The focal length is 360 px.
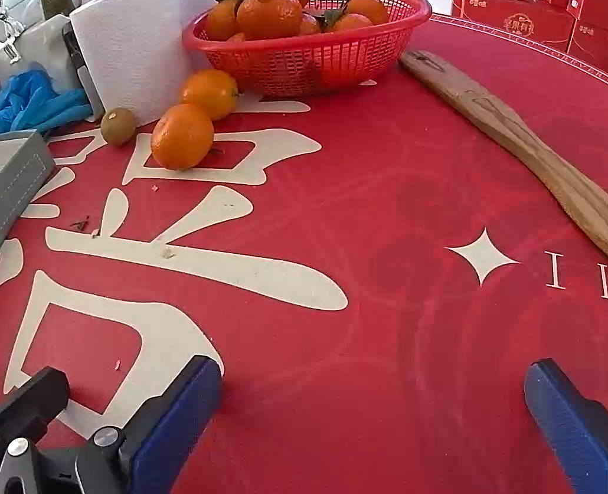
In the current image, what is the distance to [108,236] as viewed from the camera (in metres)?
0.170

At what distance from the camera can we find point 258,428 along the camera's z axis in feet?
0.347

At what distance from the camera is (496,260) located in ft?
0.423

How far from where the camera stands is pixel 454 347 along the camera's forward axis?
0.366 ft

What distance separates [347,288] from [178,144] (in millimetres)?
111

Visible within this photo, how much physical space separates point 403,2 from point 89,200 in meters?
0.256

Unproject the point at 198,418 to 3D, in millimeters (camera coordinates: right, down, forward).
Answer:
(-33, 49, 96)

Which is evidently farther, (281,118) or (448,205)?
(281,118)

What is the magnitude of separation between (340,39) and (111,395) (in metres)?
0.190

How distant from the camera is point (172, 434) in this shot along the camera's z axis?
80 millimetres

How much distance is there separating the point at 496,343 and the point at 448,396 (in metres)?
0.026

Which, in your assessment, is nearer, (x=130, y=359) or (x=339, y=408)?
(x=339, y=408)

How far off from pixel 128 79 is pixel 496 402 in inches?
10.46

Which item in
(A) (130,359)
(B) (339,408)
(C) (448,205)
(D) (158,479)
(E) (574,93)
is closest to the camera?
(D) (158,479)

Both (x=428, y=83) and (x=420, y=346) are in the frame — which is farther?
(x=428, y=83)

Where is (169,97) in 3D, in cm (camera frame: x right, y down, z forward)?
(-9.7, -10.2, 22.5)

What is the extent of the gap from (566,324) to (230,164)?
0.173 meters

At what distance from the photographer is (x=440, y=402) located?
10.1cm

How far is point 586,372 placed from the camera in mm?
94

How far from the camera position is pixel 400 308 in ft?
0.406

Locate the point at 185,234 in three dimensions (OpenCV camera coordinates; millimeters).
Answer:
(-55, -6, 162)

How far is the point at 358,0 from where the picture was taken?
0.226 meters

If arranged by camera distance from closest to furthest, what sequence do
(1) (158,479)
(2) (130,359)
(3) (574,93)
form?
(1) (158,479), (2) (130,359), (3) (574,93)
